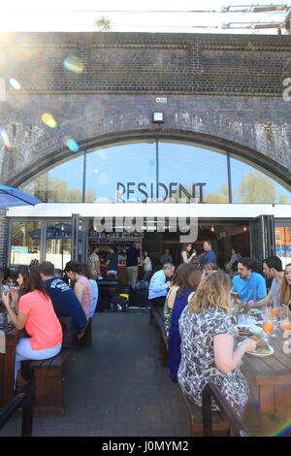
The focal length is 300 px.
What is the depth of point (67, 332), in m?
3.592
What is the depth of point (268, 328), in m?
2.898
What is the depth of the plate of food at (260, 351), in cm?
259.6
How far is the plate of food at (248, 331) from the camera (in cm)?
310.9
